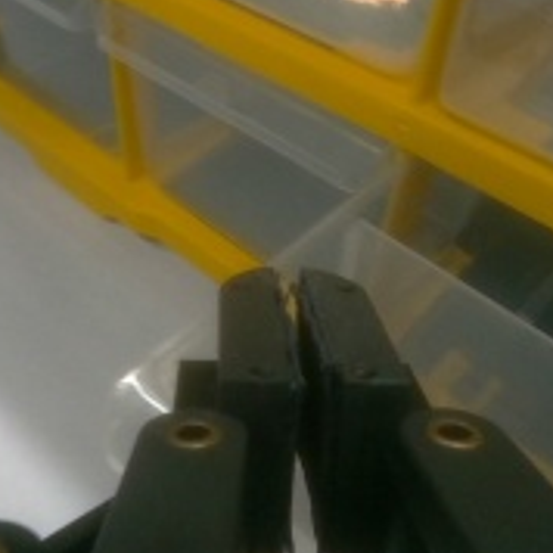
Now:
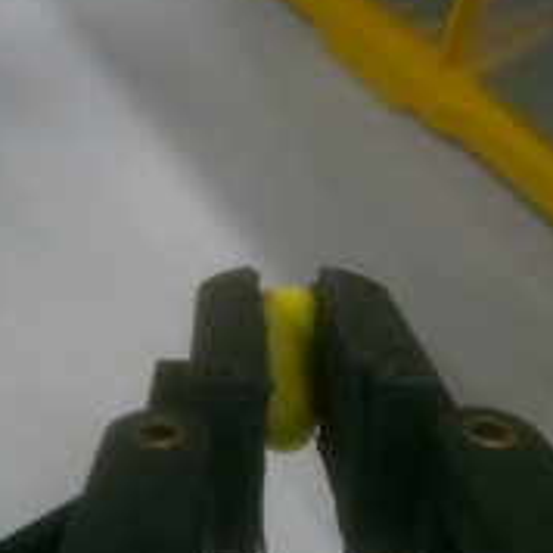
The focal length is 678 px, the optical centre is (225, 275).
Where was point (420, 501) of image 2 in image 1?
on the gripper
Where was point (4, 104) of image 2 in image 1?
out of view
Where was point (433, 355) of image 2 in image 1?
hidden
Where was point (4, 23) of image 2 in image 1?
out of view
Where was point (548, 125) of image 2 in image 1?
[219, 219]
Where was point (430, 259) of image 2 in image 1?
[139, 353]
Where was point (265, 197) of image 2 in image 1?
out of view
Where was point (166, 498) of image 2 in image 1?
on the gripper
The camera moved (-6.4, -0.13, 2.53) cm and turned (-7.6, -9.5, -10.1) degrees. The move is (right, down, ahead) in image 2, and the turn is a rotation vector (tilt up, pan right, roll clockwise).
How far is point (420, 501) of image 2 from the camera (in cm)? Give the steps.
Match in image 1: it moves with the camera, so can't triangulate
Depth by eye ≈ 7.5 cm
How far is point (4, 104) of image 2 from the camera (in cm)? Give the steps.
Match in image 1: out of view, so can't triangulate
Depth by eye ≈ 28.7 cm
